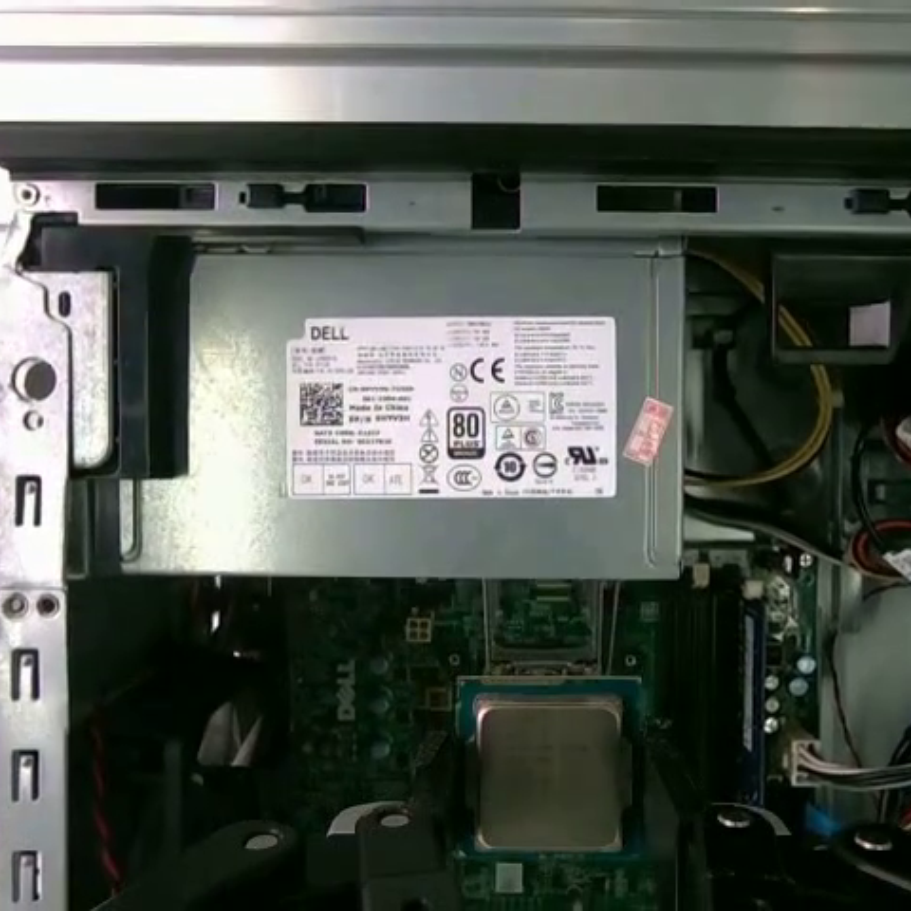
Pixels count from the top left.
[request] Quick question, how long is the grey power supply seen at (403,409)?
[reply] 11.6cm
[request] How wide is the grey power supply seen at (403,409), for grasping purposes?
[reply] 7.8cm
[request] Let me know the depth of the cpu seen at (547,765).
[reply] 15.1cm
